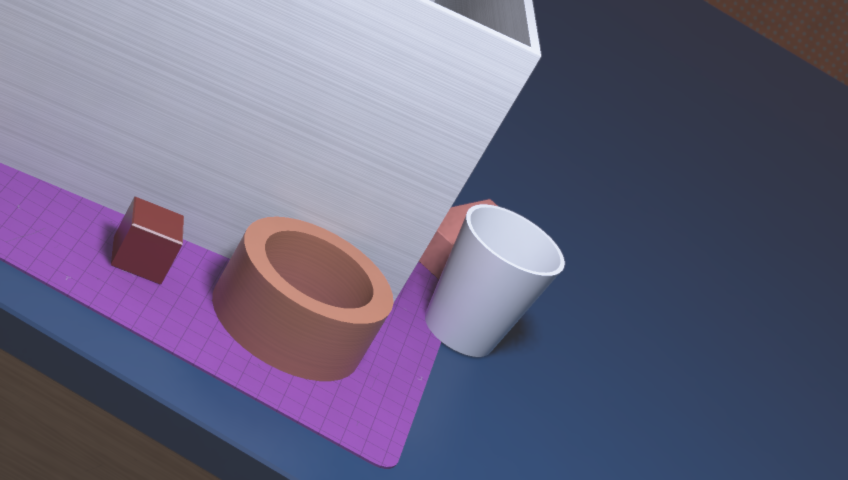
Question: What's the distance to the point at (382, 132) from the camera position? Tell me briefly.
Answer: In camera coordinates, the point at (382, 132) has a depth of 1.42 metres.

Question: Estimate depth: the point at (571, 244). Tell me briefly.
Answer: Measured from the camera, the point at (571, 244) is 1.73 metres away.

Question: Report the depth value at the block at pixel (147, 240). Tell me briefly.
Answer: The block at pixel (147, 240) has a depth from the camera of 1.38 metres.

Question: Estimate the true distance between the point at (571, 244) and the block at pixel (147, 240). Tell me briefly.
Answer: The straight-line distance between the point at (571, 244) and the block at pixel (147, 240) is 0.45 metres.

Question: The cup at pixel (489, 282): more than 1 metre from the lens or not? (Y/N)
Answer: Y

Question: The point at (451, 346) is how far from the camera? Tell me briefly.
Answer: The point at (451, 346) is at a depth of 1.50 metres.

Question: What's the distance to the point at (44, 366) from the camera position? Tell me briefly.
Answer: The distance between the lens and the point at (44, 366) is 1.31 metres.

